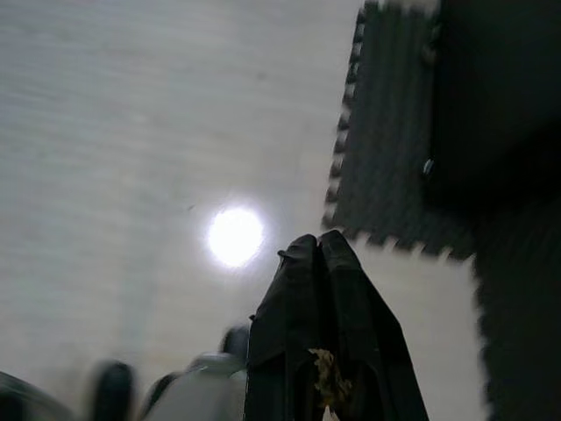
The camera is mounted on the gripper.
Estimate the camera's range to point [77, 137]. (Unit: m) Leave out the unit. 0.825
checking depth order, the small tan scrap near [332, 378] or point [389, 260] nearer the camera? small tan scrap near [332, 378]
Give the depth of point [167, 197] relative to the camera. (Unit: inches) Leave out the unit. 29.3
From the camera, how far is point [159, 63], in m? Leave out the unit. 0.848
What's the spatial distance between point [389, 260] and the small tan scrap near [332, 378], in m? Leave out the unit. 0.641
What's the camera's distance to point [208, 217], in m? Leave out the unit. 0.713
